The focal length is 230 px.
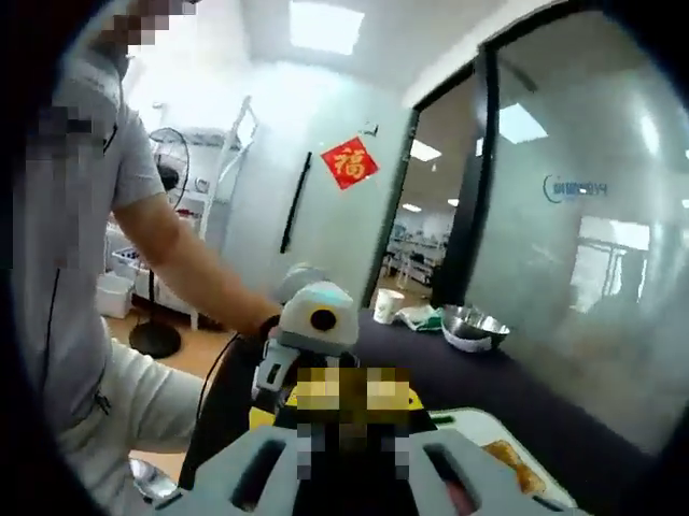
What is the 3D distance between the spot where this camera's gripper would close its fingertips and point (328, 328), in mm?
87

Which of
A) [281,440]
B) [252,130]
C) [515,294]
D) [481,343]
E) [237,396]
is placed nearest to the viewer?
[281,440]

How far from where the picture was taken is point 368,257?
1.757 meters

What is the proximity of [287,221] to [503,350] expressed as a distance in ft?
5.055

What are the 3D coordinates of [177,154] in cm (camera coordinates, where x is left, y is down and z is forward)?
(145.1, -89.0, 125.1)

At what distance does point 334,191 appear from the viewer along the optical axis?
163.9 cm

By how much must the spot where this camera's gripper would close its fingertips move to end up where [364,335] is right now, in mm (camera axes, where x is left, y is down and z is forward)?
(-6, 105, 363)

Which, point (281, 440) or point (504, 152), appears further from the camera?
point (504, 152)

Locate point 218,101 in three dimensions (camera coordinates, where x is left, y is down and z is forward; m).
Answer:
(1.242, -1.459, 1.363)

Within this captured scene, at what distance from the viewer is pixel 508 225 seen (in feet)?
2.222

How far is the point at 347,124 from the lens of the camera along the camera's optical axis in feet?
5.133

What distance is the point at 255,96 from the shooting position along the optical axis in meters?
1.418

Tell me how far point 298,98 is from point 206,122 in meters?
0.860

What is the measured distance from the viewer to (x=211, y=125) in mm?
1404

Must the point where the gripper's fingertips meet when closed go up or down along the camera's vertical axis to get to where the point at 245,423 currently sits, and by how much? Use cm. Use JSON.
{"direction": "down", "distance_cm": 10.5}

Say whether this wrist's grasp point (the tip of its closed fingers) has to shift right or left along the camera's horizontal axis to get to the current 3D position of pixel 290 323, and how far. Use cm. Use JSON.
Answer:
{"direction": "left", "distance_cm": 7.4}

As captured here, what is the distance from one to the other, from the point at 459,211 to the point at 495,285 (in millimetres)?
358

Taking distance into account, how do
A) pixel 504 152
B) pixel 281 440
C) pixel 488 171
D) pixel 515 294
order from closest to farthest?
pixel 281 440
pixel 515 294
pixel 504 152
pixel 488 171

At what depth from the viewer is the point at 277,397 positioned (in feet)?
0.511

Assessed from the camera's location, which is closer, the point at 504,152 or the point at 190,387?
the point at 190,387

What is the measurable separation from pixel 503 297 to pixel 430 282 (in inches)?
21.49

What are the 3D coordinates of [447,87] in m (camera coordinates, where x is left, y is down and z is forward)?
(-0.650, -1.266, 1.170)

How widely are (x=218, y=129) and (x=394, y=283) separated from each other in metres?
1.702

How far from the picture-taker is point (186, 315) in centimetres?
144.4

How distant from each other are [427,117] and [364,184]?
771mm

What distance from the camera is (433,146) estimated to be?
136.3 cm

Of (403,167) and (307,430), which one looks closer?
(307,430)
